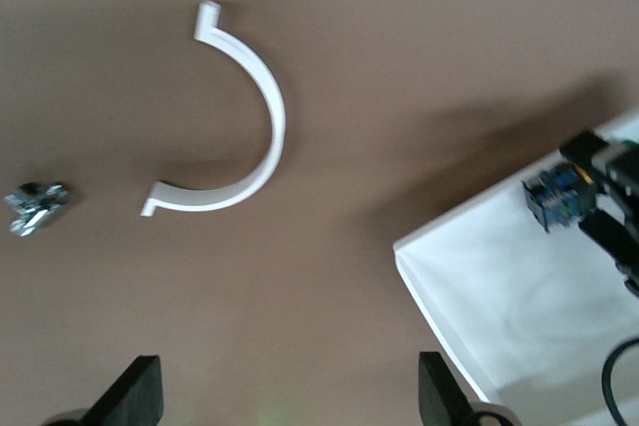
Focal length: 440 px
Q1. To point the jaws dead-on at the white curved hook, how much should they move horizontally and vertically in the gripper's own frame (millimetres)? No need to be exact.
A1. Lining up the fingers on the white curved hook means moving them 128 mm left and 44 mm up.

Q2. Compute the distance along the gripper's forward axis from the finger tips to the white curved hook. (in millimetres) No need to be exact.
A2. Looking down the gripper's axis, the fingertips are behind the white curved hook by 227 mm.

